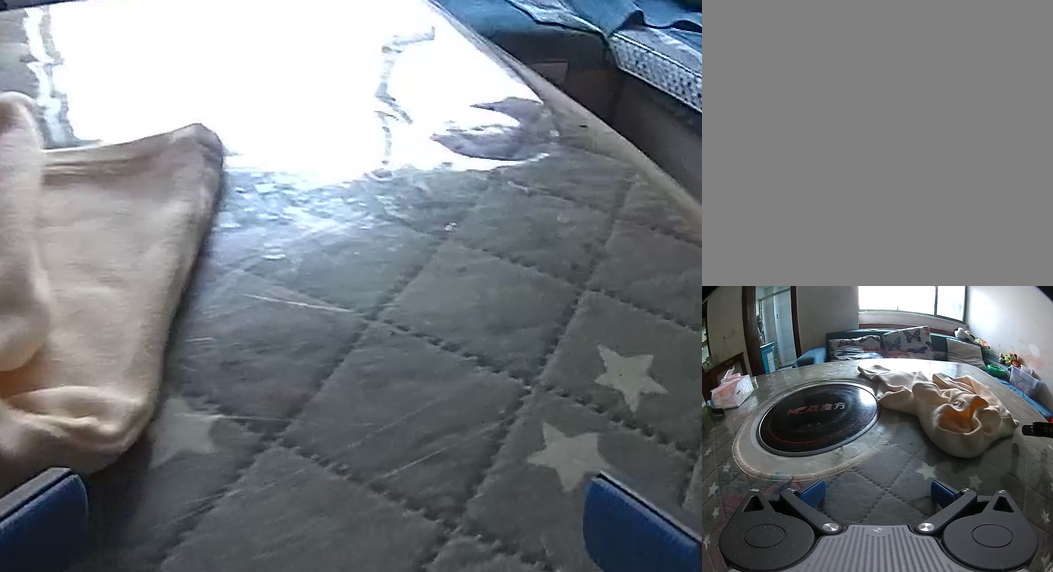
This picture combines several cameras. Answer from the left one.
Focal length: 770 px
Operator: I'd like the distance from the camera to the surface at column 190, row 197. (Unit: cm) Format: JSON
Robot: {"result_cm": 27.7}
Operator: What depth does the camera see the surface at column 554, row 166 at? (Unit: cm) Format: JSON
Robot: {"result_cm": 31.9}
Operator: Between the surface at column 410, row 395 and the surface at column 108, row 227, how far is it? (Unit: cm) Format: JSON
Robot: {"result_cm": 12.8}
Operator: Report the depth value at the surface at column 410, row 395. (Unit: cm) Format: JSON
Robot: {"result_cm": 20.7}
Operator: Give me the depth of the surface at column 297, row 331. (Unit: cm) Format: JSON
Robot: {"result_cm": 22.6}
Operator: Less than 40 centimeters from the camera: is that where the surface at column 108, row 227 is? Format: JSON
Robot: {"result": true}
